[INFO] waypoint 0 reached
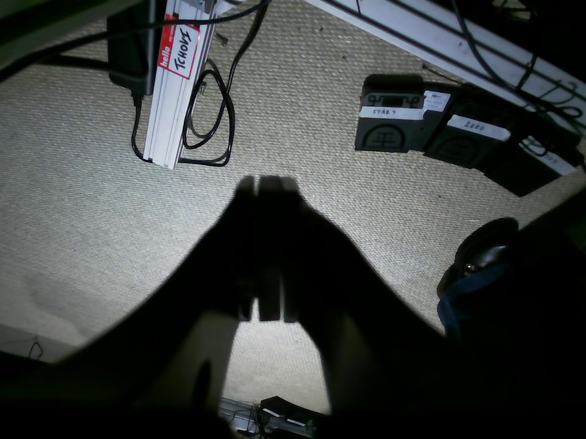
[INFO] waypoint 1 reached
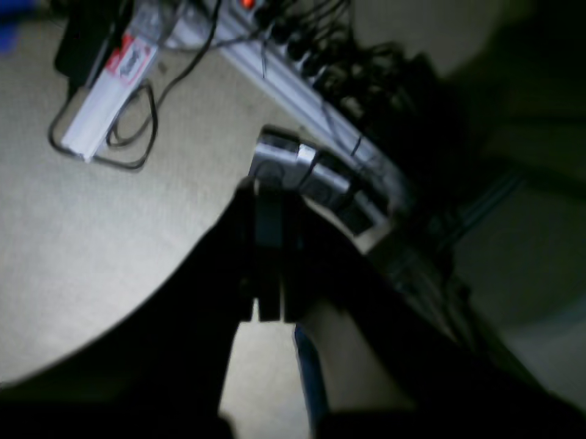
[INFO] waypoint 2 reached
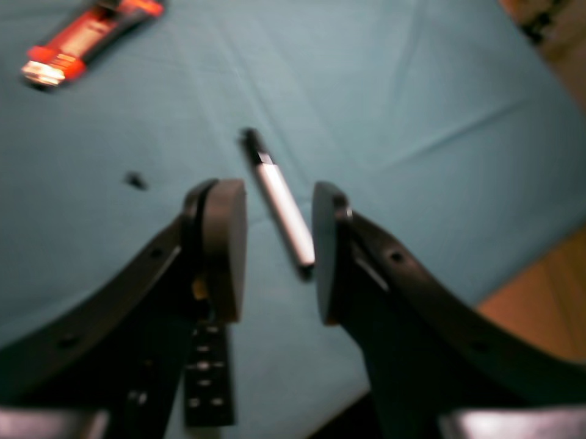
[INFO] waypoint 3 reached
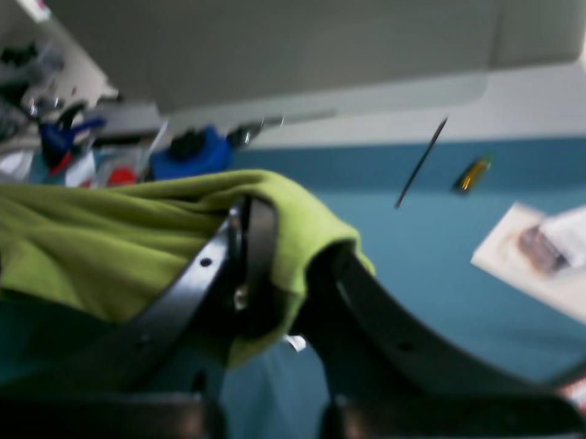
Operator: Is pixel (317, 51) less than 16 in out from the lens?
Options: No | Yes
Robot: No
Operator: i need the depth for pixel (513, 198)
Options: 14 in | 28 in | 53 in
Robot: 14 in
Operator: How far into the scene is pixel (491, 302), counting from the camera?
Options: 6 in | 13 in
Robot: 13 in
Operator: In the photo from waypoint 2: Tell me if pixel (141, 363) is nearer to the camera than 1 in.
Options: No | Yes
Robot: No
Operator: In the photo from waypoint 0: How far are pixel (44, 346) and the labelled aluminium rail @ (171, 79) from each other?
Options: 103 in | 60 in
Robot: 60 in
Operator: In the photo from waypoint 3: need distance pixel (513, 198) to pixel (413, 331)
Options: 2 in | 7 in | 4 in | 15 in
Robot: 15 in
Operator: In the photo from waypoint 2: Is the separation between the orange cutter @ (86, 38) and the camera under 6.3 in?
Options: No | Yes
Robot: No
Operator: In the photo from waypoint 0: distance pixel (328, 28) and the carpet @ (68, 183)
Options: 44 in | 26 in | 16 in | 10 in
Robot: 26 in
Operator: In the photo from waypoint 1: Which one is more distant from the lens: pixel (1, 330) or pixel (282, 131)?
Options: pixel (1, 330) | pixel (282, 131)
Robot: pixel (1, 330)
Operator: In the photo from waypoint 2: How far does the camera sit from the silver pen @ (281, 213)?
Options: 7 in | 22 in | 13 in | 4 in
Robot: 13 in
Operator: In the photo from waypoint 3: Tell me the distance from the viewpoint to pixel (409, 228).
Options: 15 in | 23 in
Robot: 15 in
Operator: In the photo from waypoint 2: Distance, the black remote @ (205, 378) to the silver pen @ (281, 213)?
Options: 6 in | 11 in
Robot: 6 in
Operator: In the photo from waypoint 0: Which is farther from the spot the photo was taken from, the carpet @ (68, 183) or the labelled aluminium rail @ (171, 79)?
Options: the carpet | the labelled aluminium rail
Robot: the carpet
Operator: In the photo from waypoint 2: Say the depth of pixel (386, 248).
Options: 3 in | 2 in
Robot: 3 in
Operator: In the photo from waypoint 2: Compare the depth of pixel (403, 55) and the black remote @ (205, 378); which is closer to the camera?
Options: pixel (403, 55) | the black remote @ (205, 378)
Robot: the black remote @ (205, 378)
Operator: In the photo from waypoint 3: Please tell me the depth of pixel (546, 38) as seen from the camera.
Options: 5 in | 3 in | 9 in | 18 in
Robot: 18 in
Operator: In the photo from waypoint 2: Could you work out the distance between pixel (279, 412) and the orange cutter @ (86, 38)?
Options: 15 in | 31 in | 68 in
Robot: 15 in
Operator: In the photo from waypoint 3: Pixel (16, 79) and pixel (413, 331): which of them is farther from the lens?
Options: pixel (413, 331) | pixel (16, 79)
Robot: pixel (16, 79)
